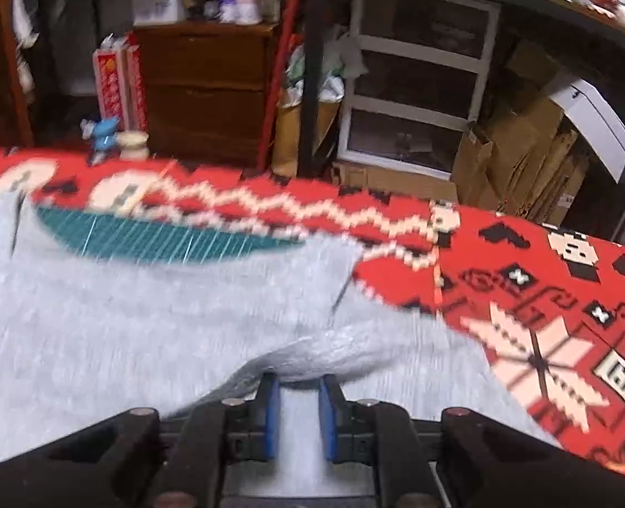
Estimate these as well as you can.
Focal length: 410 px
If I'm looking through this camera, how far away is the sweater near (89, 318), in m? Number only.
0.187
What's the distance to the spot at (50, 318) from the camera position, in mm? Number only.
184
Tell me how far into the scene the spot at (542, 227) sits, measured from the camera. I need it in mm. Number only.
313
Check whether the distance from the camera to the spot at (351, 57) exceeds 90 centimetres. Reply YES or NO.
YES
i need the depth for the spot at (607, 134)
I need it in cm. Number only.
86.3
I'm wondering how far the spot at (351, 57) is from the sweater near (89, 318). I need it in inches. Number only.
47.9
